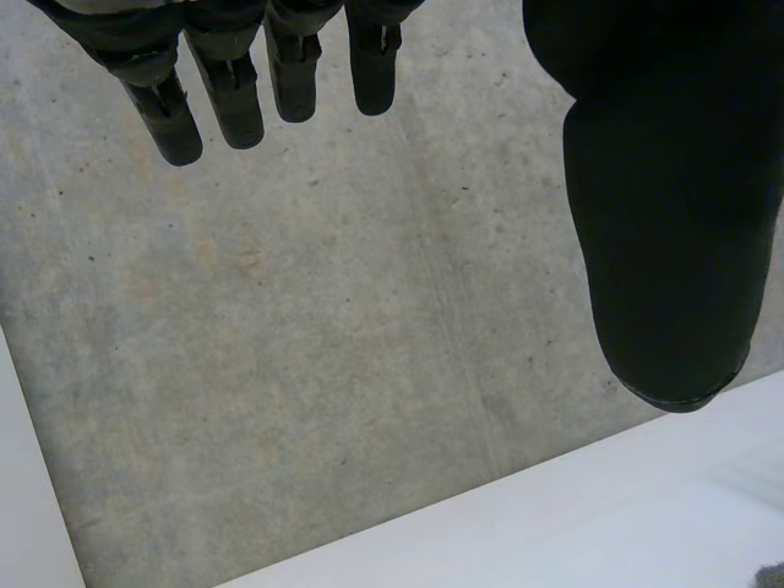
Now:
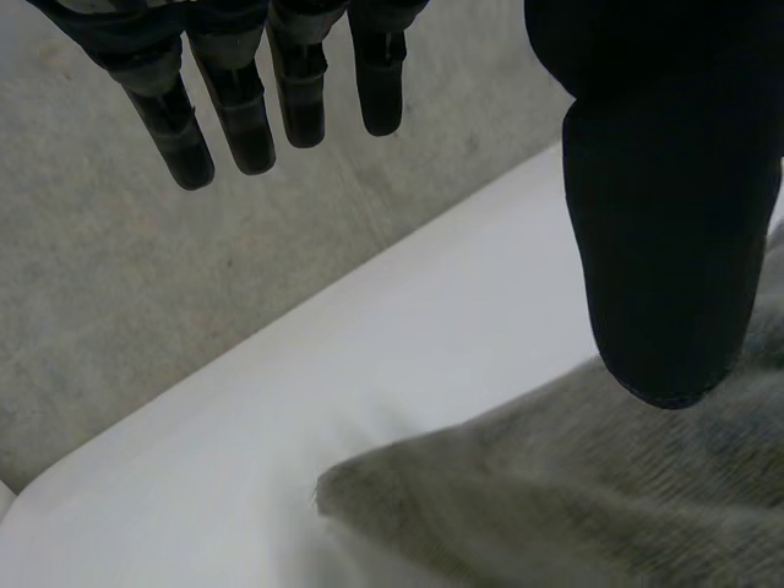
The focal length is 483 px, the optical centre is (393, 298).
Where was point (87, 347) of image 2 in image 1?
[202, 512]
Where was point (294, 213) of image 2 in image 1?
[415, 426]
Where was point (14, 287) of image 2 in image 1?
[165, 446]
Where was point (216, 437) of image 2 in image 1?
out of view
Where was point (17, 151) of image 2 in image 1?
[204, 337]
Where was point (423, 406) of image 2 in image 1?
out of view
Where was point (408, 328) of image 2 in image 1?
out of view
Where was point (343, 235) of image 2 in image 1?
[457, 456]
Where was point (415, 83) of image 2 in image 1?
[560, 321]
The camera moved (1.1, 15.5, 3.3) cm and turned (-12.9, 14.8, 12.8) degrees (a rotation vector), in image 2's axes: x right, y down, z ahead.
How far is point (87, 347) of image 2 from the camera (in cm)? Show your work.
Match in image 1: (202, 512)
Lens distortion: small
With the camera's turn undone = (202, 512) rotated by (12.9, -14.8, -12.8) degrees = (109, 463)
Parallax in y = 463 - 347 = 116 px
Pixels from centre = 463 - 298 = 165 px
Depth = (focal length * move down - pixels from centre * move ahead) / parallax = (483 * 15.5 - 165 * 3.3) / 116 = (7486.5 - 544.5) / 116 = 6942 / 116 = 59.8 cm
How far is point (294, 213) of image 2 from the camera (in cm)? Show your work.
Match in image 1: (415, 426)
Lens distortion: small
With the camera's turn undone = (415, 426) rotated by (12.9, -14.8, -12.8) degrees = (306, 322)
Parallax in y = 322 - 213 = 109 px
Pixels from centre = 322 - 298 = 24 px
Depth = (focal length * move down - pixels from centre * move ahead) / parallax = (483 * 15.5 - 24 * 3.3) / 109 = (7486.5 - 79.2) / 109 = 7407.3 / 109 = 68.0 cm
